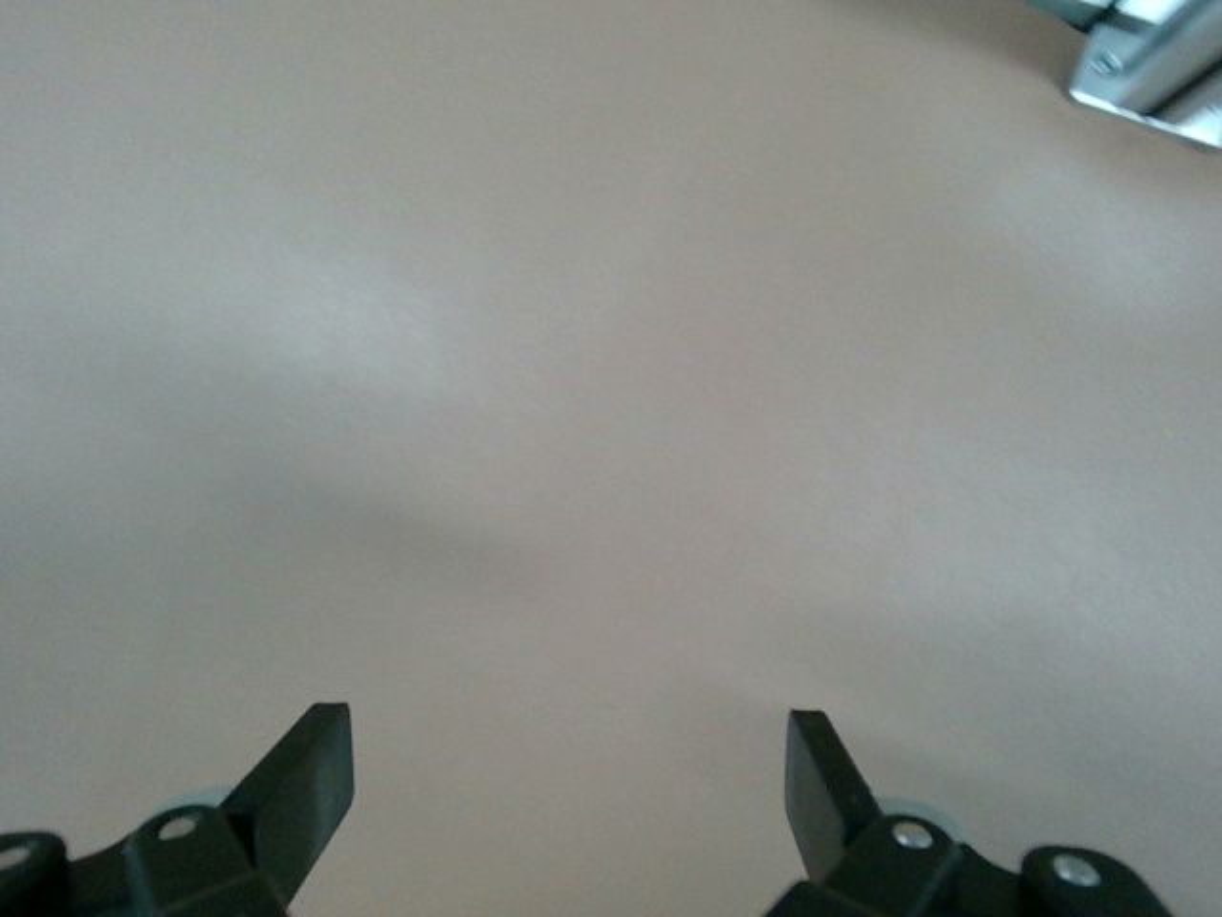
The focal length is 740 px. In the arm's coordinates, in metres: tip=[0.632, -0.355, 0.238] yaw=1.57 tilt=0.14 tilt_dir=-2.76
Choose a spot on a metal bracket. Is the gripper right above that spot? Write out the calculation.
Metal bracket: at (1146, 79)
Going straight down, the gripper lands at: (622, 597)
Gap right in the picture ~ 0.271 m
Gap up in the picture ~ 0.259 m
Picture right, in the arm's axes = (cos(yaw), sin(yaw)) = (cos(1.57), sin(1.57)) = (0.001, 1.000)
Picture up, in the arm's axes = (-sin(yaw), cos(yaw)) = (-1.000, 0.001)
Move = gap right * picture right + gap up * picture up = 0.271 * (0.001, 1.000) + 0.259 * (-1.000, 0.001) = (-0.259, 0.271) m
Goal = tip + move = (0.632, -0.355) + (-0.259, 0.271) = (0.373, -0.084) m
Length of the move = sqrt((-0.259)**2 + 0.271**2) = 0.375 m
Lined up (within 0.02 m)? 0.375 >= 0.02, so no
